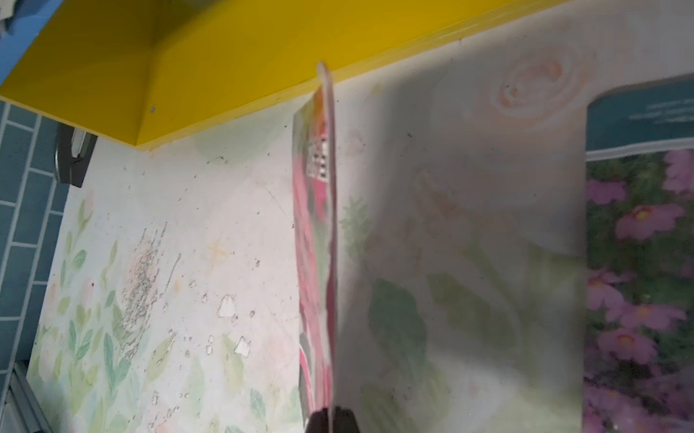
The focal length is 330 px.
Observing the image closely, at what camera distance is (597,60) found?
0.502ft

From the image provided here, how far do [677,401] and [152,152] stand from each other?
450mm

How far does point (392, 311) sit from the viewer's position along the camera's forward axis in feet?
0.583

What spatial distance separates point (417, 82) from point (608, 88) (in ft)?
0.288

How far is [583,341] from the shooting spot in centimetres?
13.4

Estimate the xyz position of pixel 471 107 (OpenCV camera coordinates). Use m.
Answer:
(0.064, -0.052, 0.178)

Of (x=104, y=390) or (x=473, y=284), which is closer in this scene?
(x=473, y=284)

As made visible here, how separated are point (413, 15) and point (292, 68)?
94mm

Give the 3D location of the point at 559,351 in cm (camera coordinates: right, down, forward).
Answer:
(8.6, 5.2, 13.7)

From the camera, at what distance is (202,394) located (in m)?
0.249

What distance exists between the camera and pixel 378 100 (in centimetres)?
21.1

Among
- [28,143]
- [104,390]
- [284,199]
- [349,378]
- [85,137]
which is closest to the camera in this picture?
[349,378]

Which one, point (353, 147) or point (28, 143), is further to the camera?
point (28, 143)

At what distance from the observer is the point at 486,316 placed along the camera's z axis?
15.4 centimetres

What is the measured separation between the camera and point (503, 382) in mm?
144

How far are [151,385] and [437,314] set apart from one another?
0.285 m

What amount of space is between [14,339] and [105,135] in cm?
48.3

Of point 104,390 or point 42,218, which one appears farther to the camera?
point 42,218

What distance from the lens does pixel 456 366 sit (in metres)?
0.156

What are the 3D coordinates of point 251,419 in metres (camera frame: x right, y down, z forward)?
(-0.068, 0.134, 0.217)

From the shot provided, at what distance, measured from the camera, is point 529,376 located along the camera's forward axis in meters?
0.140

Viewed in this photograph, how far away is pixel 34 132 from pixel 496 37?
726mm

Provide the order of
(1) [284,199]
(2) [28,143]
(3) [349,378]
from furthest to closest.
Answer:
(2) [28,143] > (1) [284,199] > (3) [349,378]
